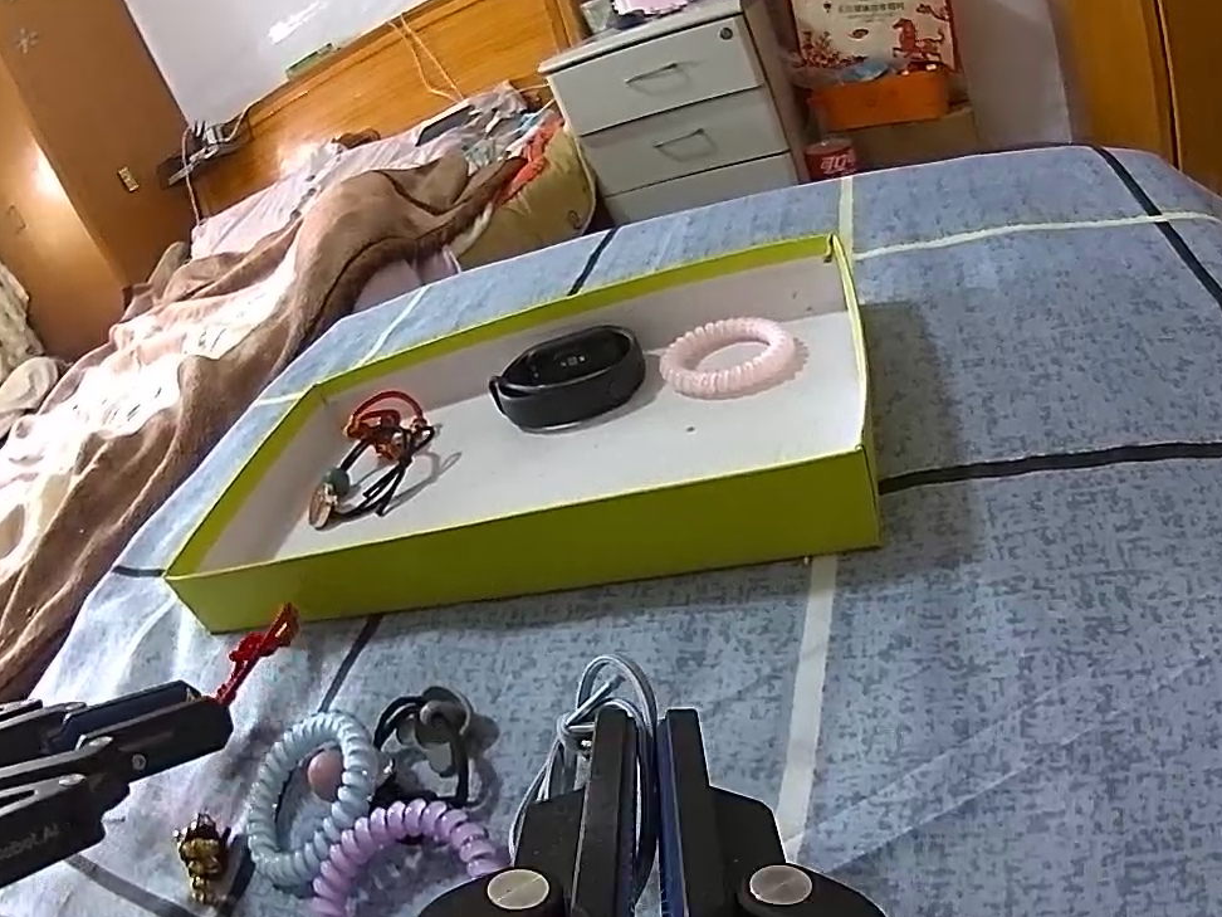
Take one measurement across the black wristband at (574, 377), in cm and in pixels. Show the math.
True span: about 6.2 cm
Opposite edges: (497, 403), (642, 355)
Span in the image = sqrt((642 - 497)^2 + (403 - 355)^2) = 153 px
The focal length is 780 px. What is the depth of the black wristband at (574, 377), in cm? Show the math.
Distance from the camera = focal length * true span / span in the image = 780 * 6.2 / 153 = 31.6 cm
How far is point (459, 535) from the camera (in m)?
0.22
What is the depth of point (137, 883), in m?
0.20
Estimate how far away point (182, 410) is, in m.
0.75
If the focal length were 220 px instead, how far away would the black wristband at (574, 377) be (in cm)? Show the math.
Distance from the camera = focal length * true span / span in the image = 220 * 6.2 / 153 = 8.9 cm
